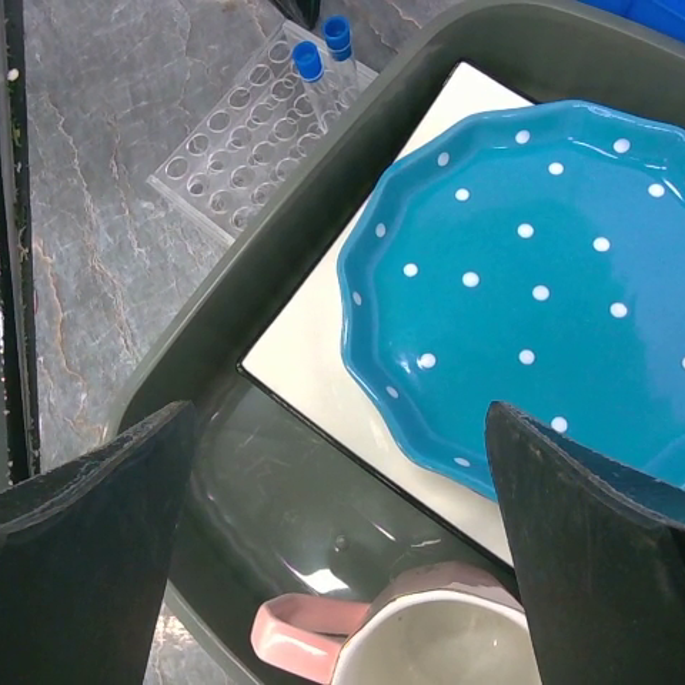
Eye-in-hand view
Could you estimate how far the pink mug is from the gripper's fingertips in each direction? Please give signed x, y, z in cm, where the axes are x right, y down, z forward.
5.0, 11.8, 12.3
